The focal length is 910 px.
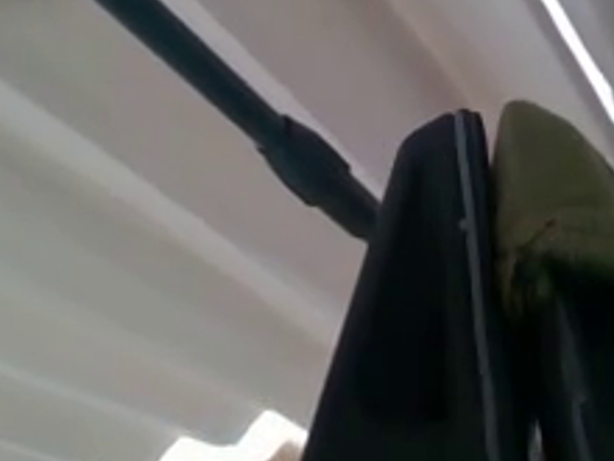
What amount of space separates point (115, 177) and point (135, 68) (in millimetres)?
150

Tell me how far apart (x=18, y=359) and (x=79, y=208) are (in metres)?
0.304

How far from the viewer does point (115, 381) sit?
1316 mm

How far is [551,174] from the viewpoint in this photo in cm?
11.1

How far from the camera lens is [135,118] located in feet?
2.817

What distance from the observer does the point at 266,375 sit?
4.463 feet

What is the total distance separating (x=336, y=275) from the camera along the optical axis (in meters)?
1.098

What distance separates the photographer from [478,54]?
84.3cm

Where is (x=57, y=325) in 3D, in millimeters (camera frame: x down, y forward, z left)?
(113, 1178, 303)

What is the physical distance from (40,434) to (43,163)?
600mm

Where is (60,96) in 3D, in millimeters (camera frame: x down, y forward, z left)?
(-116, 812, 209)

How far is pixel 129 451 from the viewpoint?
60.28 inches

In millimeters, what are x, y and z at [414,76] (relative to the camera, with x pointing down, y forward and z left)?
(-149, 876, -102)

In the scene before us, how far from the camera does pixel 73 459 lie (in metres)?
1.520

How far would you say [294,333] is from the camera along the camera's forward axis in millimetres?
1285
